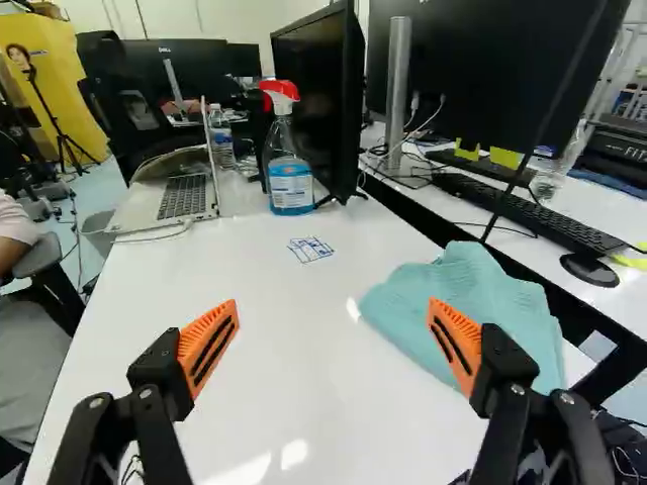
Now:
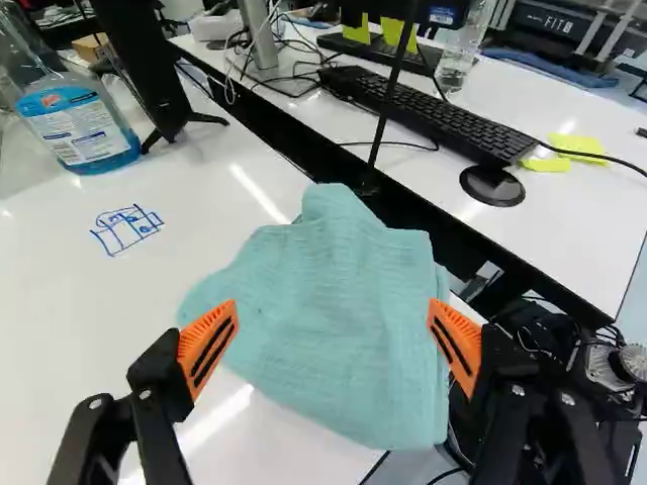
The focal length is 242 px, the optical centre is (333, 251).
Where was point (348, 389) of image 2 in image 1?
hidden
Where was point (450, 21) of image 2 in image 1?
[550, 154]
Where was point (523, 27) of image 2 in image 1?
[602, 154]
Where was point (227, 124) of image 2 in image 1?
[367, 199]
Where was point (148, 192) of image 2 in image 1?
[321, 231]
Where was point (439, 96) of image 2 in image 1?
[532, 200]
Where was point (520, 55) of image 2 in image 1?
[599, 177]
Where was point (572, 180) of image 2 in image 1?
out of view
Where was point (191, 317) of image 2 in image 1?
[366, 307]
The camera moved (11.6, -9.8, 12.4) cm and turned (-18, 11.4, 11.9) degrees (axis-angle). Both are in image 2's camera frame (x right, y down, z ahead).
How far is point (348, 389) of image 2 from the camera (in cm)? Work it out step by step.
Match in image 1: hidden, so can't triangulate
Depth ≈ 18.4 cm
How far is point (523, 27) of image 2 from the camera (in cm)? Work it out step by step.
Match in image 1: (602, 154)
Lens distortion: too large to triangulate
Depth ≈ 266.2 cm
